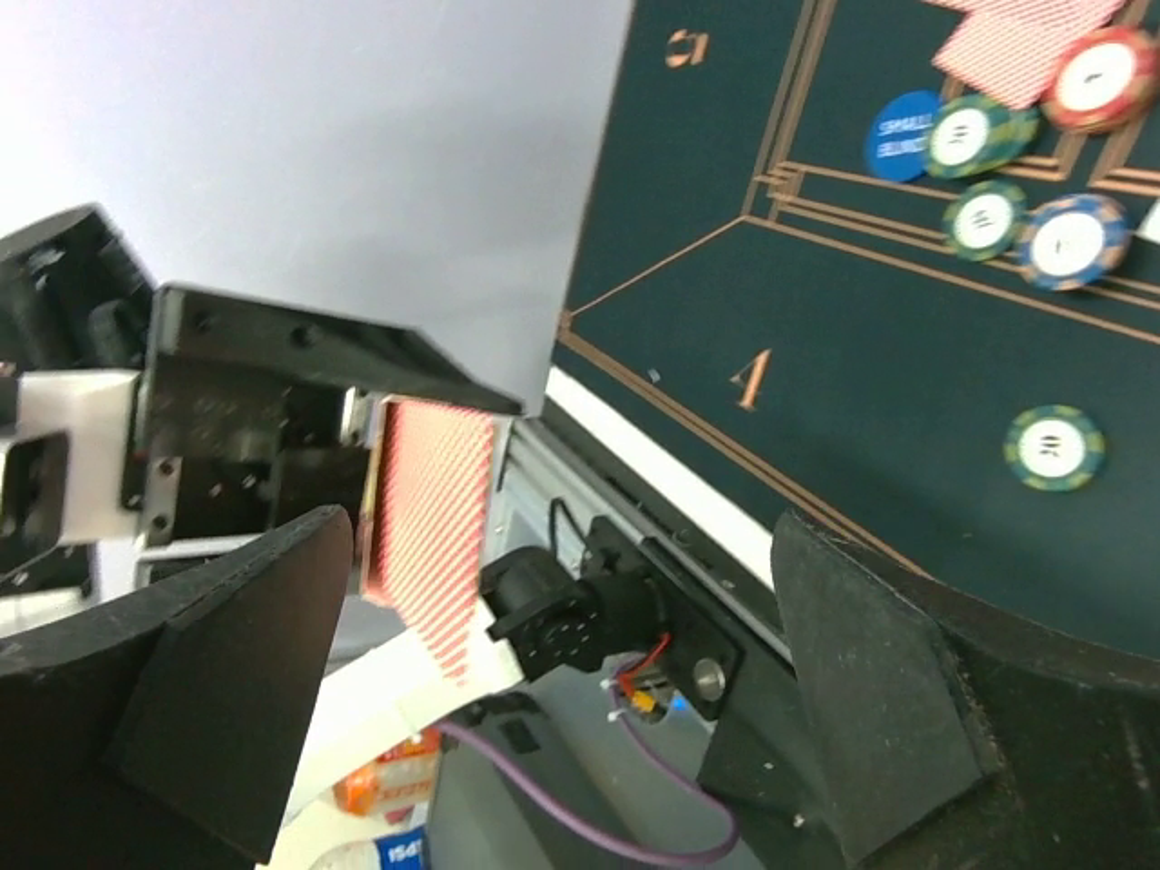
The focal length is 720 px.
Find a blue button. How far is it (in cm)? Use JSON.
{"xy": [896, 140], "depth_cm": 39.8}
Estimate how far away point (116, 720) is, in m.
0.07
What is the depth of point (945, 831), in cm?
8.1
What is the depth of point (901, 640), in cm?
9.1
